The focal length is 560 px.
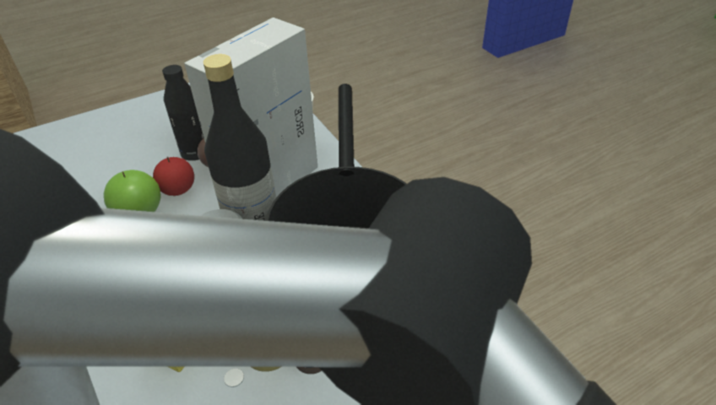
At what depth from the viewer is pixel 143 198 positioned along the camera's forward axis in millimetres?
815

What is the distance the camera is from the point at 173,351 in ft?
0.664

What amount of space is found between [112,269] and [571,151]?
6.400ft

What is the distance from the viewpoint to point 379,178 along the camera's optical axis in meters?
0.756

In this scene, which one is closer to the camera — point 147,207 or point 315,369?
point 315,369

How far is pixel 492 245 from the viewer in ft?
0.782

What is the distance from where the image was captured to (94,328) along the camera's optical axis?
0.625 ft

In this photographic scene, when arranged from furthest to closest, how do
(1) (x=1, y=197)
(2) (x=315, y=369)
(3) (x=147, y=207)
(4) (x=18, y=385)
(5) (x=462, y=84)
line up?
1. (5) (x=462, y=84)
2. (3) (x=147, y=207)
3. (2) (x=315, y=369)
4. (4) (x=18, y=385)
5. (1) (x=1, y=197)

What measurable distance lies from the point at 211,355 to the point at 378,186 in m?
0.570

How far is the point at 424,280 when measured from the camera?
217 millimetres

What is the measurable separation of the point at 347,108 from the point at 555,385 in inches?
25.61

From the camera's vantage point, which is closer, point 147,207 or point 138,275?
point 138,275

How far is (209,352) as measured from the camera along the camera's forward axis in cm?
20.6

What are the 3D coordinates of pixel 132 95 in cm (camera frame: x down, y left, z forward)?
(-43.7, 92.5, 228.3)

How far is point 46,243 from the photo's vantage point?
189 millimetres

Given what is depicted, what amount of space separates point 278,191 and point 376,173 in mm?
197

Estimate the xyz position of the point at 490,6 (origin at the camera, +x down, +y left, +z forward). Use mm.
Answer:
(-828, -557, 2350)

